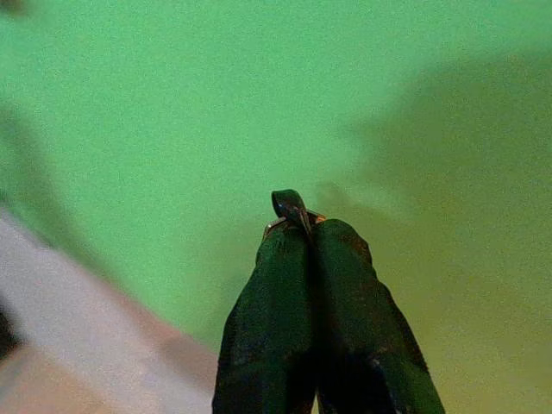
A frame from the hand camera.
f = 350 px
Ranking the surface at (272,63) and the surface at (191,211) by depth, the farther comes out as the surface at (191,211).
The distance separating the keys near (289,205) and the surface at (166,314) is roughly 18 cm.
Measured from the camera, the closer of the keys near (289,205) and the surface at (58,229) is the keys near (289,205).
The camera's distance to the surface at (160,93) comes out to 14 cm.
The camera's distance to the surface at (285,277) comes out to 7 cm.
